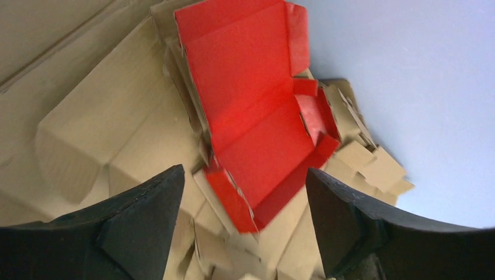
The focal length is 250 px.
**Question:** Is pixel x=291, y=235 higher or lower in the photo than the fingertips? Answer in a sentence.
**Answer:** In the photo, pixel x=291, y=235 appears lower than the fingertips.

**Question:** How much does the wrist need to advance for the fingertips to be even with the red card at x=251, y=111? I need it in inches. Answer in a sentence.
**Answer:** The remaining forward travel before the fingers are even with the red card at x=251, y=111 is 4.0 inches.

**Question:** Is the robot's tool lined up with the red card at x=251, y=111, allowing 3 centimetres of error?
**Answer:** No.

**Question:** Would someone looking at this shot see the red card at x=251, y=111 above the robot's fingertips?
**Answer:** Yes.

